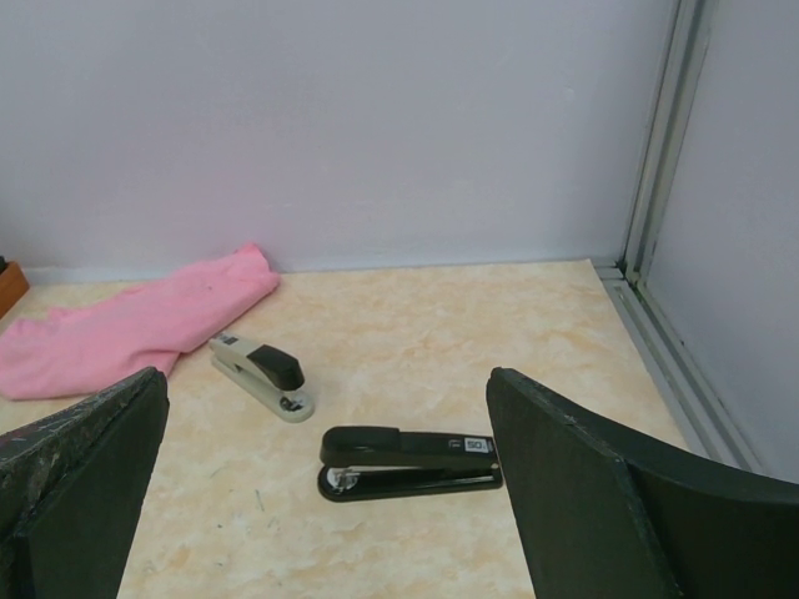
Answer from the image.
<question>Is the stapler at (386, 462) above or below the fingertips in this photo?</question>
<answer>Below.</answer>
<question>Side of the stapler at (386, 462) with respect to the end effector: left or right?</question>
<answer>Right.</answer>
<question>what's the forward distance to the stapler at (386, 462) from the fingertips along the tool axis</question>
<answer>Approximately 4.1 inches.</answer>
